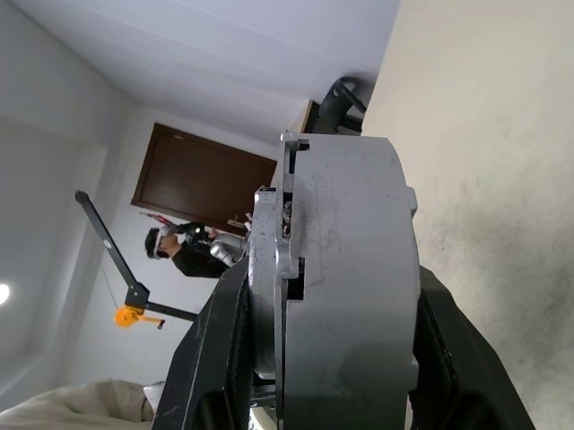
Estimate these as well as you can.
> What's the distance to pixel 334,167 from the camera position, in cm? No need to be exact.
Approx. 8 cm
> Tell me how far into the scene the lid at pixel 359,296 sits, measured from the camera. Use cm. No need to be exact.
Approx. 6 cm
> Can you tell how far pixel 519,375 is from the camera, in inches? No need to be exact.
Approx. 7 in
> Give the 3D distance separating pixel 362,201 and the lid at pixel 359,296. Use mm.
Approx. 20 mm
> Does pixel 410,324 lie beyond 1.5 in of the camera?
Yes
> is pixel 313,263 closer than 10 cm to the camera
Yes
